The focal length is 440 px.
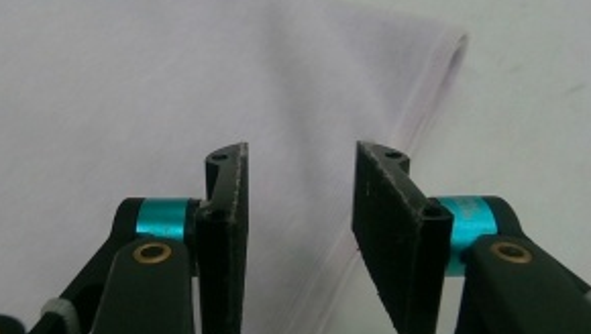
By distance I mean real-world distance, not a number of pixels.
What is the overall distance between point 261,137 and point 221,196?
0.096 m

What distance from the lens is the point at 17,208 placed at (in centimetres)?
15.7

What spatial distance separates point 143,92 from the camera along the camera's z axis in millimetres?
191

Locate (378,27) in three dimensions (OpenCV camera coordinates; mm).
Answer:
(38, -66, 212)

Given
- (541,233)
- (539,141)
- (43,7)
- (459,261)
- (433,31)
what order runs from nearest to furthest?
(459,261) → (541,233) → (539,141) → (433,31) → (43,7)

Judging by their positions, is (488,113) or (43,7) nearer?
(488,113)

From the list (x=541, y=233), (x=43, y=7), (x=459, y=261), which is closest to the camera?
(x=459, y=261)

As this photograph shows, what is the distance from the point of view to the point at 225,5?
0.227 m

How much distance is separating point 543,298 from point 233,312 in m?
0.047

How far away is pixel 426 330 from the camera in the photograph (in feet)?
0.246

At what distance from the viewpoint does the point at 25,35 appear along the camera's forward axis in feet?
0.721

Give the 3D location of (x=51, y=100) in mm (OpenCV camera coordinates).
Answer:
(-110, -30, 190)

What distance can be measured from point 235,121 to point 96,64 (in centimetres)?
8.0

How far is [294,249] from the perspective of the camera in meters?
0.146

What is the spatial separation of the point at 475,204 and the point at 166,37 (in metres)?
0.179

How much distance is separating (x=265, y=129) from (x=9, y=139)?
110 millimetres

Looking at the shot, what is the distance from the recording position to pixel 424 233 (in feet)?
0.233

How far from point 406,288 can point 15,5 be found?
0.266 meters

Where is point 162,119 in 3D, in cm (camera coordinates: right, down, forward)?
(-5.6, -2.0, 18.2)

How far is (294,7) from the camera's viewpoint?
0.224m

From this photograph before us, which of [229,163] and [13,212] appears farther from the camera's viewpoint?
[13,212]

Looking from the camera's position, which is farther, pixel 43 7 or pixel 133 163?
pixel 43 7

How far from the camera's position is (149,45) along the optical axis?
0.210 m
